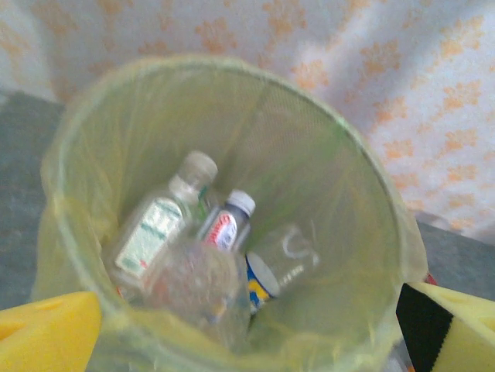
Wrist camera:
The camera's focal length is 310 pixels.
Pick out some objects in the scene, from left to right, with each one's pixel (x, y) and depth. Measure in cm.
- clear plastic bottle: [166, 214], 29.9 cm
- clear plastic bottle: [205, 286], 20.2 cm
- clear plastic bottle: [224, 228], 31.5 cm
- clear plastic bottle: [284, 256], 31.6 cm
- trash bin: [301, 162], 34.0 cm
- white floral curtain: [416, 78], 42.5 cm

